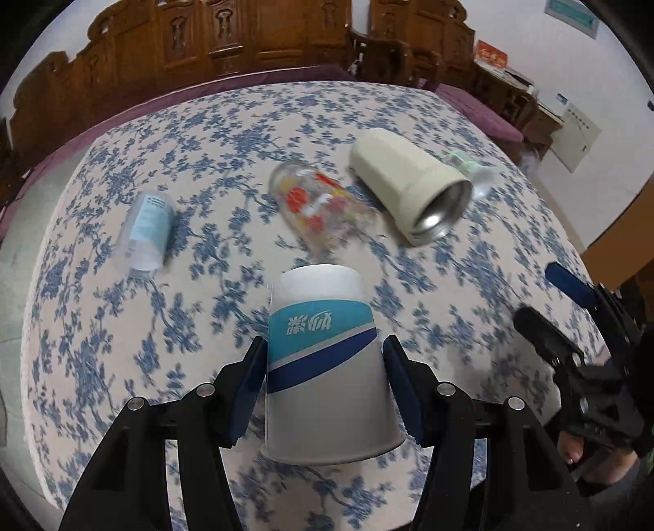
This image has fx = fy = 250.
Question: Depth estimate for point x=113, y=228, please. (in inches) Answer in JSON.
Answer: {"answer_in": 9.5}

Question: depth from camera for point x=397, y=366
(in inches) Answer in JSON.
Answer: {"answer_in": 3.8}

Question: How far back from the lens is point x=472, y=329 (inches)? Answer in JSON.
Answer: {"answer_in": 8.7}

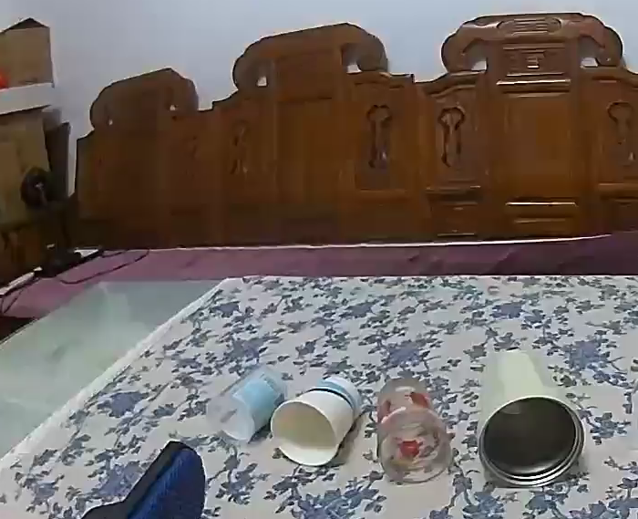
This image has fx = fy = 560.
Question: Depth estimate for point x=81, y=5, please. (in inches) Answer in JSON.
Answer: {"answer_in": 80.9}

Question: depth from camera for point x=594, y=367
(in inches) Answer in JSON.
Answer: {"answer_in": 23.2}

Question: How far back from the lens is point x=148, y=239 (inches)? Answer in JSON.
Answer: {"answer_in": 80.1}

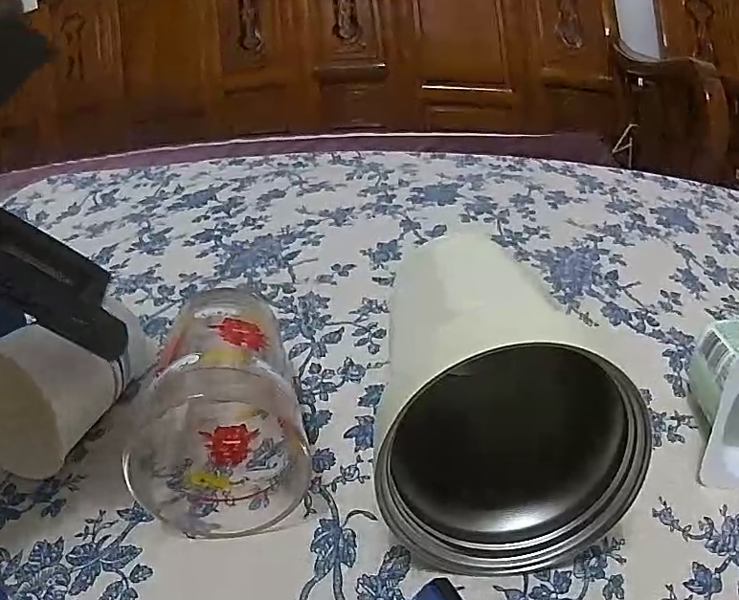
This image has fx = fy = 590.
Question: Depth estimate for point x=355, y=97, please. (in inches) Answer in JSON.
Answer: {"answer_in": 49.7}

Question: depth from camera for point x=206, y=103
(in inches) Answer in JSON.
Answer: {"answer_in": 52.0}

Question: How far back from the lens is point x=236, y=77 (inches)? Answer in JSON.
Answer: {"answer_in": 50.9}

